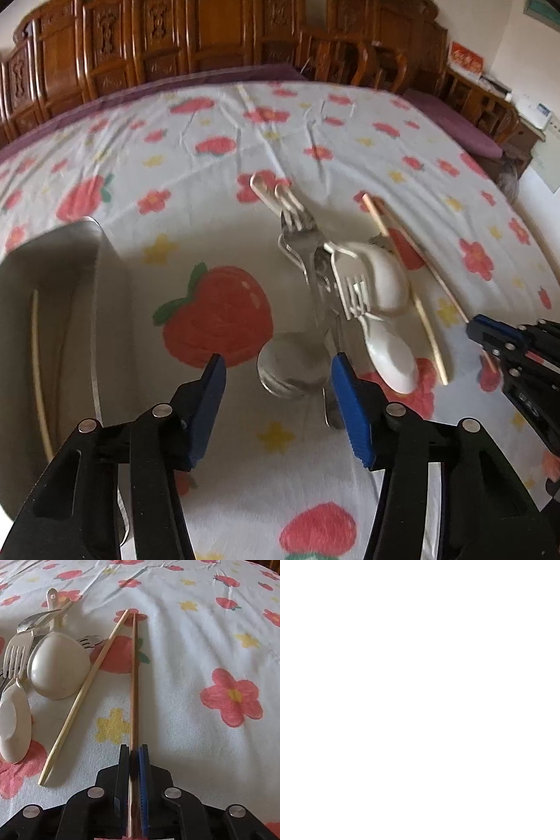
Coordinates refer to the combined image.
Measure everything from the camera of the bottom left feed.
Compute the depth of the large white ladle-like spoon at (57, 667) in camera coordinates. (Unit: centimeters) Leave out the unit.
14.7

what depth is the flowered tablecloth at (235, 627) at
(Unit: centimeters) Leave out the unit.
21.1

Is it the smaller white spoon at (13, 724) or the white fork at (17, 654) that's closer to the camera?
smaller white spoon

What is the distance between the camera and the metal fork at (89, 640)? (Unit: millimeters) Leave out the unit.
191

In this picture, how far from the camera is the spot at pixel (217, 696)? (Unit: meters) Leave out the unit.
0.155

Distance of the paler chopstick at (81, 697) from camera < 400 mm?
Yes

